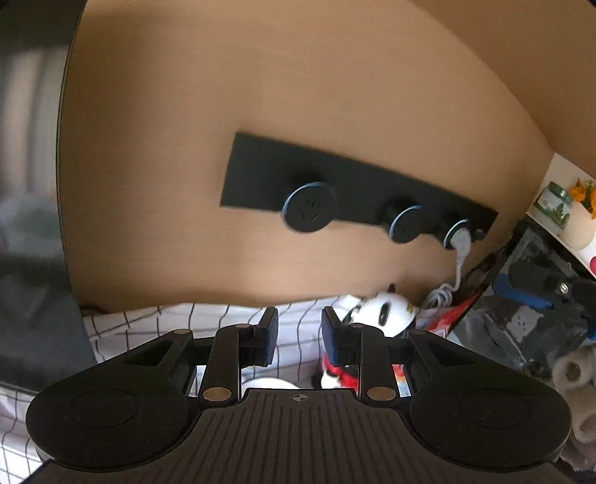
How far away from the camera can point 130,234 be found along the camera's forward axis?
11.15 inches

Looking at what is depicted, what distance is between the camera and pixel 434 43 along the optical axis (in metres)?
0.244

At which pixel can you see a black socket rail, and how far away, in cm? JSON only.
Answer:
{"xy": [358, 193], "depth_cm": 33.4}

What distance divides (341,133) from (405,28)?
0.155 m

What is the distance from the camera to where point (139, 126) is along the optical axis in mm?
222

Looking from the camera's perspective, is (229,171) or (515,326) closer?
(229,171)

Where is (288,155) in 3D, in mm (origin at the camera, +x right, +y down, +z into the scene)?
(-12, -94, 281)

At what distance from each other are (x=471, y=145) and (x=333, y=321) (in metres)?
0.389

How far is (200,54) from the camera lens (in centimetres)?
20.1

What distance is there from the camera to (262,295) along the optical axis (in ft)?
1.321

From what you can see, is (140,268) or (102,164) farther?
(140,268)

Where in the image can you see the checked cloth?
(224, 320)

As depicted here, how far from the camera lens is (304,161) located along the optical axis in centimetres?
29.0

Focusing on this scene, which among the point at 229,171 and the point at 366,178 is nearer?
the point at 229,171

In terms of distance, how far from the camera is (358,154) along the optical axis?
31.2cm

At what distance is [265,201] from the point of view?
0.301 metres

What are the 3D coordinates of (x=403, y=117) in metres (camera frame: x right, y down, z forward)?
(0.126, -0.156, 0.298)

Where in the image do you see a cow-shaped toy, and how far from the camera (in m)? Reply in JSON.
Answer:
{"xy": [384, 315], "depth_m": 0.353}

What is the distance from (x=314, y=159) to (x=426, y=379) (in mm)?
262

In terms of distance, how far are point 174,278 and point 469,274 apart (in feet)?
1.928
